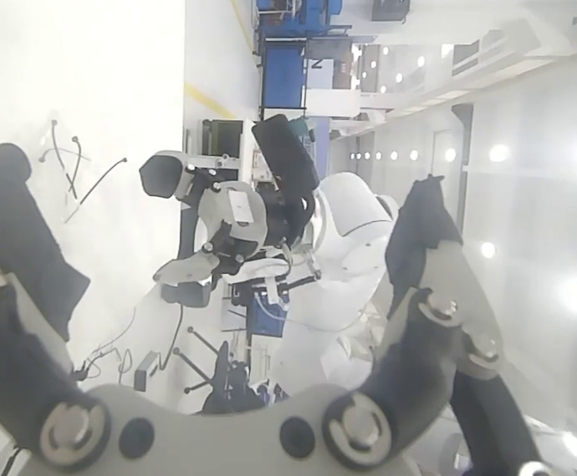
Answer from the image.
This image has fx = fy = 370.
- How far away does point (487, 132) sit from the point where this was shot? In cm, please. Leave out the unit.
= 576.8
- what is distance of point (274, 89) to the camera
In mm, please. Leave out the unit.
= 5665
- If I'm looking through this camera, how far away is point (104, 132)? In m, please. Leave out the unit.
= 0.431
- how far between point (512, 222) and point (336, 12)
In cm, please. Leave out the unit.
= 361.6
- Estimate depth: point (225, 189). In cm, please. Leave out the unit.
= 36.7
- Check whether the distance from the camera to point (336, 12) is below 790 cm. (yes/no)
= yes
